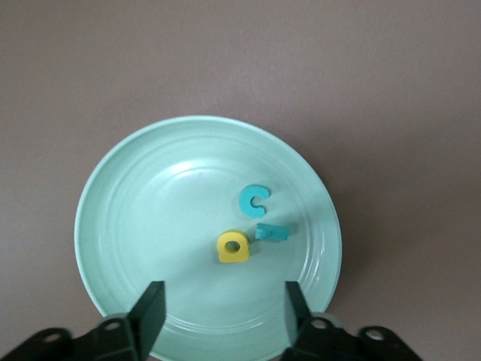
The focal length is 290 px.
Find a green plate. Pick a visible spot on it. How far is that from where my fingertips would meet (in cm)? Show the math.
Where the fingertips would meet: at (224, 294), depth ≈ 16.4 cm
Green plate: at (159, 199), depth ≈ 22.7 cm
Forward = object depth - fingertip depth = 22.7 - 16.4 = 6.3 cm
Right of the fingertips ≈ -5.5 cm
Down from the fingertips ≈ -5.0 cm
Distance = √(forward² + right² + down²) = √(6.3² + (-5.5)² + (-5.0)²) = 9.7 cm
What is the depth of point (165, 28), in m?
0.211
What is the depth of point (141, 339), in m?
0.122
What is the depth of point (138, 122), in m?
0.225
